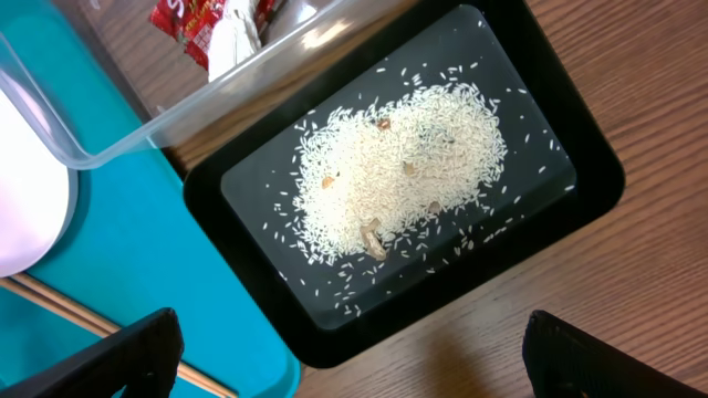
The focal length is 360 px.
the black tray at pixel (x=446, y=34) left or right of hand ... Right
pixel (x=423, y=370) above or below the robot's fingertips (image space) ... Below
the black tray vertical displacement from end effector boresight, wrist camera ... Up 7.1 cm
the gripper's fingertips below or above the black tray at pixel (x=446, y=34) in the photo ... Below
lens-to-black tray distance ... 27.0 cm
